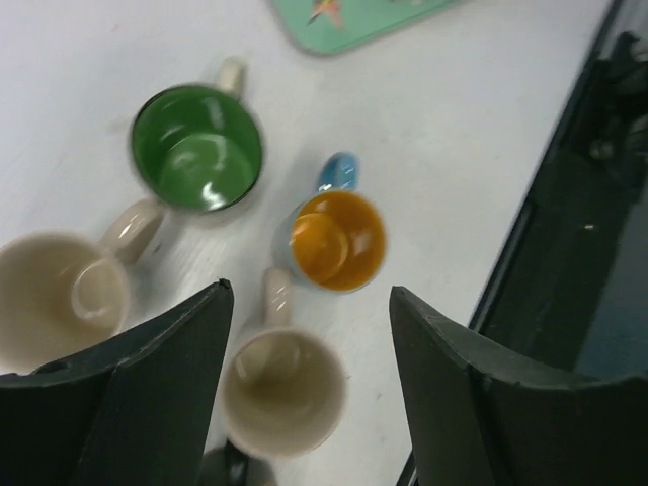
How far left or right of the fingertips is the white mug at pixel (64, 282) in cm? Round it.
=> left: 22
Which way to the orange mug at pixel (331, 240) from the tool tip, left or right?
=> right
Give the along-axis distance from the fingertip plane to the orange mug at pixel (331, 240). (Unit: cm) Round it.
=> 20
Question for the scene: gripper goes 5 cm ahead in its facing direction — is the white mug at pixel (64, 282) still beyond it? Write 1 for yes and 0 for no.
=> 1
